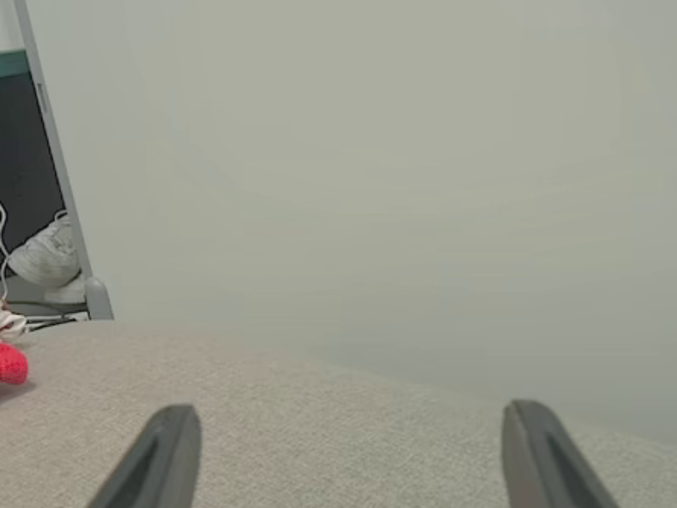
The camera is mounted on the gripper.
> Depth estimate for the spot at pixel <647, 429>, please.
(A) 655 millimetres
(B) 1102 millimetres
(A)
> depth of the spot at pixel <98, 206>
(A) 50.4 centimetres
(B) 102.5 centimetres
(B)
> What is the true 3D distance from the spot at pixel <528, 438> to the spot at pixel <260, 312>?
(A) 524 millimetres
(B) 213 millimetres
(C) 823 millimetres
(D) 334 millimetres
(C)
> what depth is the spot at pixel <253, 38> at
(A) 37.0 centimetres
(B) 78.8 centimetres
(B)
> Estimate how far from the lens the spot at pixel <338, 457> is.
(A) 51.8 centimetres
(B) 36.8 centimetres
(B)
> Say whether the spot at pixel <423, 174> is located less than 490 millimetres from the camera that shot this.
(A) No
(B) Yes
(A)
